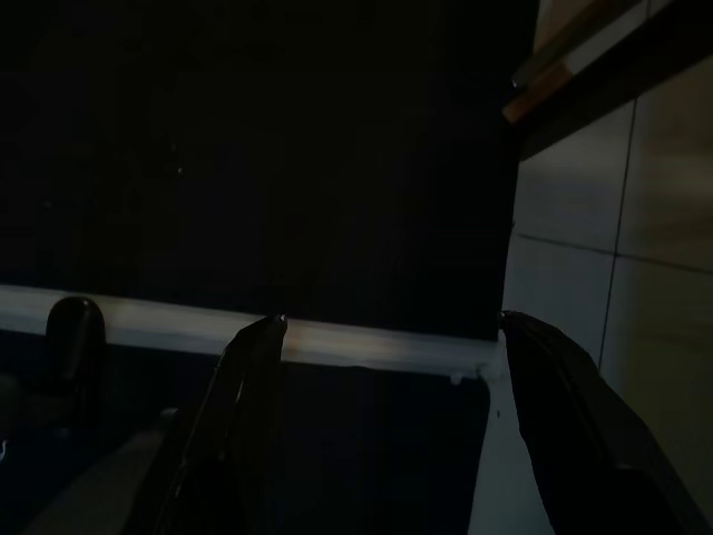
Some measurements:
1. How far into the scene is the spot at pixel (559, 89), counting from the camera?
[a] 565 mm [b] 827 mm [c] 1212 mm
a
2. Tell me the distance from the viewpoint to the spot at pixel (88, 304).
[a] 977 mm [b] 2296 mm [c] 638 mm [d] 1498 mm
c
3. From this vantage point, how far off is the spot at pixel (417, 347)?
[a] 716 mm [b] 341 mm [c] 1506 mm [d] 3168 mm
a
4. Please report the distance between the lens and the spot at pixel (116, 389).
[a] 643 mm [b] 921 mm
a
5. Okay, how far behind the spot at pixel (585, 404) does the spot at pixel (38, 301) sit?
[a] 184 mm [b] 106 mm [c] 319 mm [d] 554 mm
d
6. depth of the spot at pixel (598, 95)
[a] 491 mm [b] 837 mm
a
7. Calculate the distance from the spot at pixel (598, 95) to the spot at pixel (116, 389).
[a] 2169 mm [b] 724 mm [c] 1253 mm
b
8. Work out how far the spot at pixel (585, 404) is from the spot at pixel (38, 301).
[a] 734 mm [b] 398 mm
a
